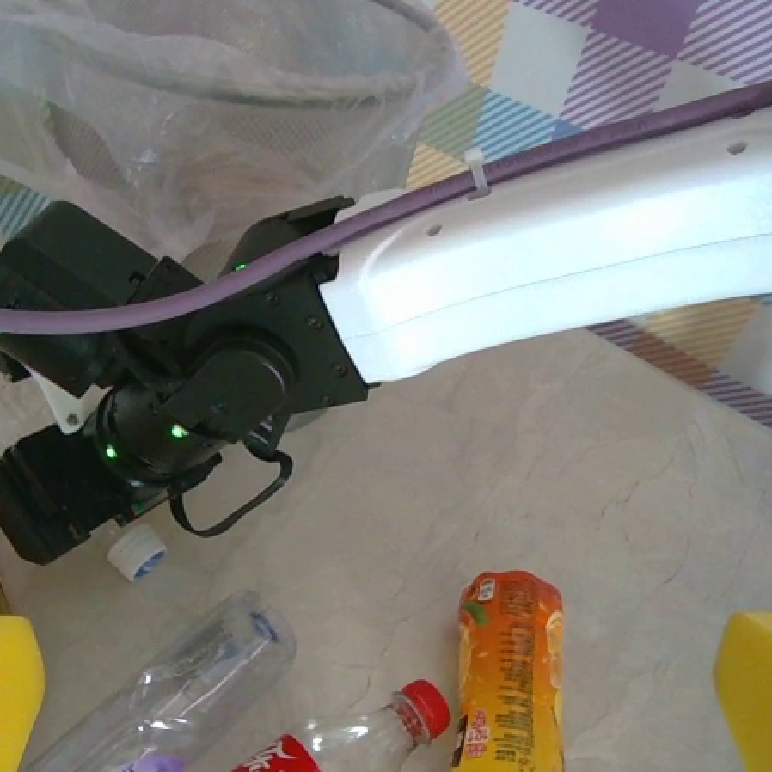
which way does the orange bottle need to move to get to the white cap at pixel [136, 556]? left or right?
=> left
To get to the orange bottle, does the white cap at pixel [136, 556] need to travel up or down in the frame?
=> down
